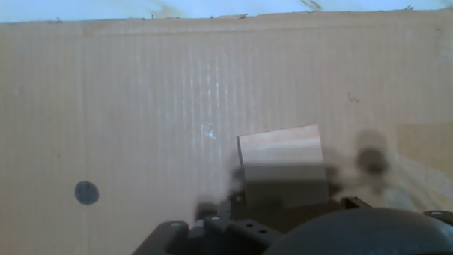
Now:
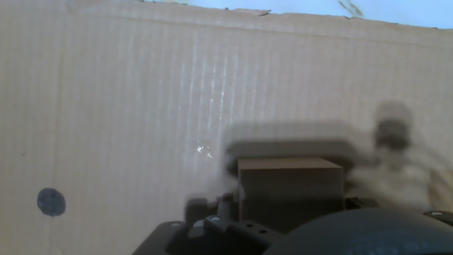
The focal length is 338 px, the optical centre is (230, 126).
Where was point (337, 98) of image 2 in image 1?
[310, 77]
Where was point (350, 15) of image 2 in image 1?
[311, 9]
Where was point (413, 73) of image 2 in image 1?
[369, 49]
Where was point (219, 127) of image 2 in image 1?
[218, 113]
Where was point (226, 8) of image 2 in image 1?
[211, 17]
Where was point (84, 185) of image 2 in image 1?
[112, 175]
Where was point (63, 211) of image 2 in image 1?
[96, 200]
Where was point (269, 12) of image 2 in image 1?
[245, 15]
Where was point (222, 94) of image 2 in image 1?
[217, 85]
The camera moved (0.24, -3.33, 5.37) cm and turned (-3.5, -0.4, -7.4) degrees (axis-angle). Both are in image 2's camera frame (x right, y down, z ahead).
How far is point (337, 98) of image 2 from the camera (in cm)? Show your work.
In image 1: (310, 77)
Lens distortion: small
Without the rotation = (310, 77) rotated by (3.5, 0.4, 7.4) degrees = (320, 67)
Disparity in y = 67 - 98 = -31 px
Pixels from centre = 67 - 126 = -59 px
Depth = (focal length * move down - pixels from centre * move ahead) / disparity = (338 * (-3.33) - (-59) * 5.37) / (-31) = (-1125.54 - (-316.83)) / (-31) = -808.71 / (-31) = 26.1 cm
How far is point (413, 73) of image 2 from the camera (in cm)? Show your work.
In image 1: (369, 49)
Lens distortion: small
Without the rotation = (369, 49) rotated by (3.5, 0.4, 7.4) degrees = (384, 46)
Disparity in x = 384 - 413 = -29 px
Pixels from centre = 384 - 230 = 154 px
Depth = (focal length * move right - pixels from centre * move ahead) / disparity = (338 * 0.24 - 154 * 5.37) / (-29) = (81.12 - 826.98) / (-29) = -745.86 / (-29) = 25.7 cm
